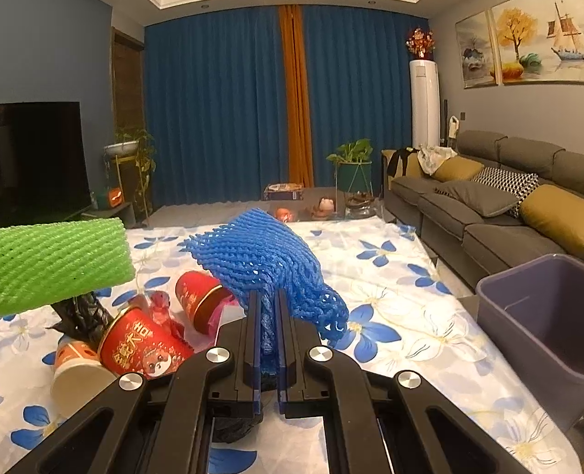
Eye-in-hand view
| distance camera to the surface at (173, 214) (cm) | 301 |
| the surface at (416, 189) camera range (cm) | 212 |
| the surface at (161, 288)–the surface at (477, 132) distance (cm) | 297 |
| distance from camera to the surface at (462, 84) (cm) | 239 |
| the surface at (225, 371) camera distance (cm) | 7 |
